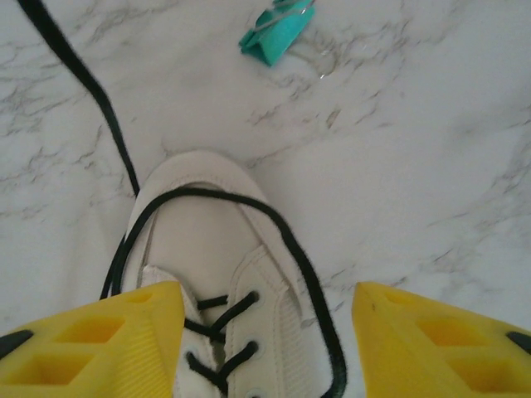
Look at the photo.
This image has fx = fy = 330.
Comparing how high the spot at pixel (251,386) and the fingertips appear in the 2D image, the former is lower.
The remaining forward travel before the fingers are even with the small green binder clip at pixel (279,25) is 153 millimetres.
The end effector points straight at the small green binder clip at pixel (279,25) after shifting 5 millimetres to the right and 67 millimetres up.
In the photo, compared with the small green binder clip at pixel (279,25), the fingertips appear lower.
